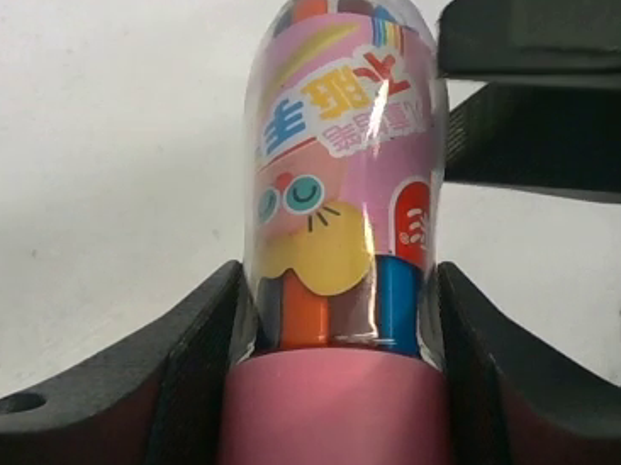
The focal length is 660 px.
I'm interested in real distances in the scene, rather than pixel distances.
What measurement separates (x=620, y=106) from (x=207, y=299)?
13.9 centimetres

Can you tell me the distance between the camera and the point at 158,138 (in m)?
0.421

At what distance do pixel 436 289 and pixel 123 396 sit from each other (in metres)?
0.069

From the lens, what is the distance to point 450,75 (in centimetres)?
10.6

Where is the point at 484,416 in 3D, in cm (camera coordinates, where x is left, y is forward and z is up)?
(-2.4, 9.1, -2.6)

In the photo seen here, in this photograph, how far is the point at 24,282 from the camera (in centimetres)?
34.6

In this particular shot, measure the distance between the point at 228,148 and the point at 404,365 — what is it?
0.349 metres

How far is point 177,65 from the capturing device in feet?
1.495

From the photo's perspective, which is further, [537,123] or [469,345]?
[537,123]

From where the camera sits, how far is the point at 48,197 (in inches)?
14.68

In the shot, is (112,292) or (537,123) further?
(112,292)

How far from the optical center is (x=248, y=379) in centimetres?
11.1

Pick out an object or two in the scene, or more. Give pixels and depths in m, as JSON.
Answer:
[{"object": "pink patterned tube", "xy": [338, 185], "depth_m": 0.125}]

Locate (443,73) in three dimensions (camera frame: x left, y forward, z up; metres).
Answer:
(-0.022, 0.106, 0.026)

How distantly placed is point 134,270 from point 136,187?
0.177ft

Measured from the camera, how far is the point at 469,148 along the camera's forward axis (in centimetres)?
19.3

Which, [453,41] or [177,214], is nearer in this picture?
[453,41]

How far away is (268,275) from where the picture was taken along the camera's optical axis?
124 millimetres
